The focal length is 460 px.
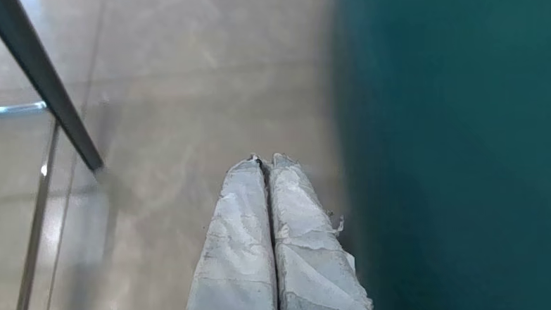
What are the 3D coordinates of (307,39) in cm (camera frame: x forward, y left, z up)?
(113.4, -7.2, 27.1)

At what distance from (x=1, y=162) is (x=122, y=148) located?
0.854 feet

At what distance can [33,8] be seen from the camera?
4.051 ft

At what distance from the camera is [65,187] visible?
868 millimetres

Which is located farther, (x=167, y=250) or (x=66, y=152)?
(x=66, y=152)

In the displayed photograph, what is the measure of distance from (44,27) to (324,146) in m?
0.816

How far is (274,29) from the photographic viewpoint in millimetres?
1160

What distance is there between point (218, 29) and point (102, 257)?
2.129 ft

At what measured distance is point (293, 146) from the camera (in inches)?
36.69

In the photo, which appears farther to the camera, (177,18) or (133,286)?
(177,18)

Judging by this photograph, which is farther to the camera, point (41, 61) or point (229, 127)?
point (229, 127)

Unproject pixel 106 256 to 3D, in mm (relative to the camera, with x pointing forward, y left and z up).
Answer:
(776, 302, -181)

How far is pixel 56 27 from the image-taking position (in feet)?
3.888

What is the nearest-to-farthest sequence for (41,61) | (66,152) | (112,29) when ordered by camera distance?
1. (41,61)
2. (66,152)
3. (112,29)

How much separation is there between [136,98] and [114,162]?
0.182 m

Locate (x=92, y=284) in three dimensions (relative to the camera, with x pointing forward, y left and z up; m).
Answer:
(0.741, 0.315, -0.223)

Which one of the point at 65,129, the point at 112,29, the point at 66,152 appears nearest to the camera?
the point at 65,129

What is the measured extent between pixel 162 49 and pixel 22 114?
39.6 cm

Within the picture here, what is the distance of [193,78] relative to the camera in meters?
1.056

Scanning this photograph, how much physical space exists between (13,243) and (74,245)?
0.118 metres

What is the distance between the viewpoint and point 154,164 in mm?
905

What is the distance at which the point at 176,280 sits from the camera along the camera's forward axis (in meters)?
0.753

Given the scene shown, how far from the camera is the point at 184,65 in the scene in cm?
108.3
